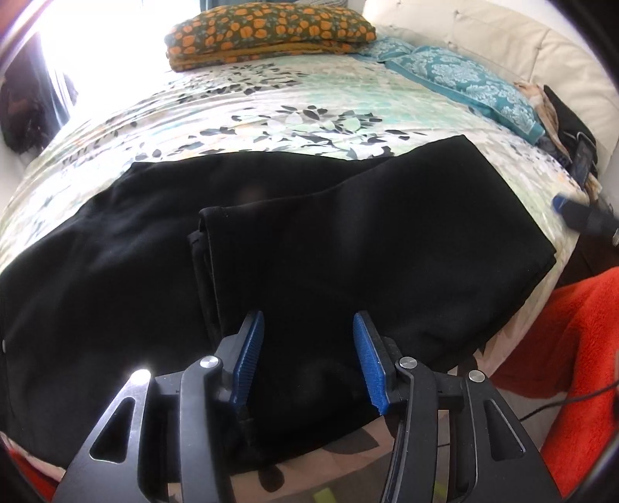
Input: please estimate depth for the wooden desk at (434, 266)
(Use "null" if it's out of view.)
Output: null
Input: Any hems in view?
Output: Yes.
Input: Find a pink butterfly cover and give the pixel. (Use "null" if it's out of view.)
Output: null
Input: Give the pixel coordinates of a floral cover. (Use "null" if it's out of view.)
Output: (302, 96)
Input: Pick the farther one: the teal pillow at (464, 81) or the surface at (133, 351). (Use "null" if it's out of view.)
Output: The teal pillow at (464, 81).
